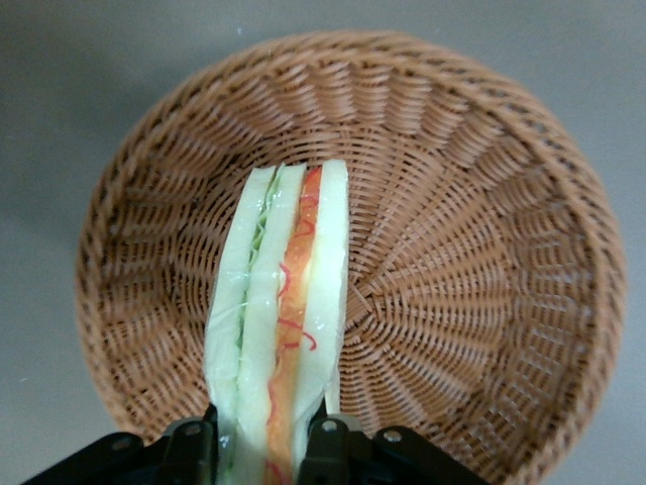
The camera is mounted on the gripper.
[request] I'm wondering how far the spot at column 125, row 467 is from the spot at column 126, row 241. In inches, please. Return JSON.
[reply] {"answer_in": 5.9}
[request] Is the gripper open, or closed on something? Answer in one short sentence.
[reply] The gripper is closed on the wrapped sandwich.
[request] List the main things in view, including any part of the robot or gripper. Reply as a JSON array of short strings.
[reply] ["wrapped sandwich", "round wicker basket", "black gripper jaws", "grey surface"]
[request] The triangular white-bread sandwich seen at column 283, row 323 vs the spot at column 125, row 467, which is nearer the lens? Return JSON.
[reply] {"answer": "spot at column 125, row 467"}
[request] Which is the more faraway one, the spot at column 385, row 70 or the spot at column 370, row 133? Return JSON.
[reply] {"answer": "spot at column 370, row 133"}
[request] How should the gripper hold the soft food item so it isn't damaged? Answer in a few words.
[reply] Gently, without squeezing hard.
